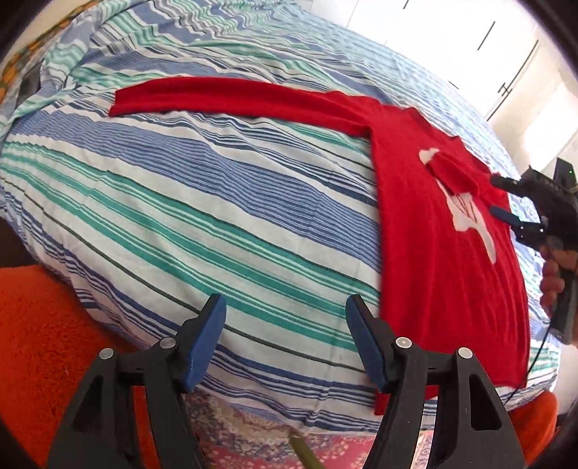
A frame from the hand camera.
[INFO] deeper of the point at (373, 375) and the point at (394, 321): The point at (394, 321)
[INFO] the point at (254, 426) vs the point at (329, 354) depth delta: 0.295m
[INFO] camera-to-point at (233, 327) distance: 0.120m
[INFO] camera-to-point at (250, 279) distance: 0.135m
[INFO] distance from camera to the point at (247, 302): 0.128m
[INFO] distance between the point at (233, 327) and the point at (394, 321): 0.111m
